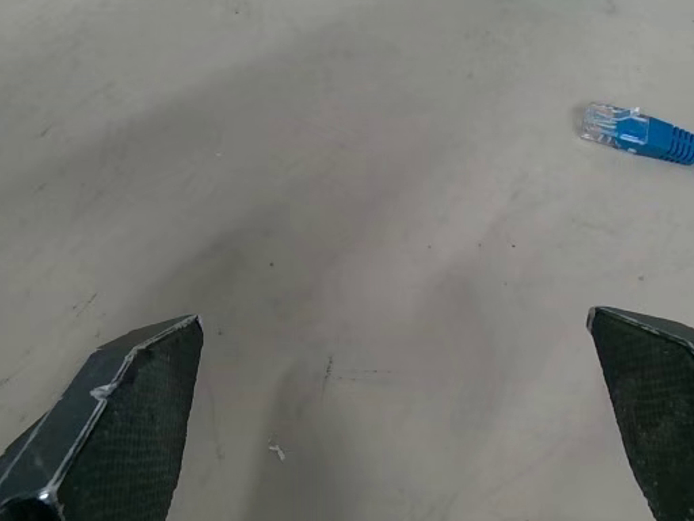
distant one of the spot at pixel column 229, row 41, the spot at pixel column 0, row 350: spot at pixel column 229, row 41
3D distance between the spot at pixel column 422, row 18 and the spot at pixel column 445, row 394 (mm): 144
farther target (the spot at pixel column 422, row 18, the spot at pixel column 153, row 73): spot at pixel column 422, row 18
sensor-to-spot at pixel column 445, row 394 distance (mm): 130
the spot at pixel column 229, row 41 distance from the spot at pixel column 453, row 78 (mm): 78
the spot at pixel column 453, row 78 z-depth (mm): 188
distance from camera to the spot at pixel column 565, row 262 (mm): 154
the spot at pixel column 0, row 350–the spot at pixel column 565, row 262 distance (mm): 148
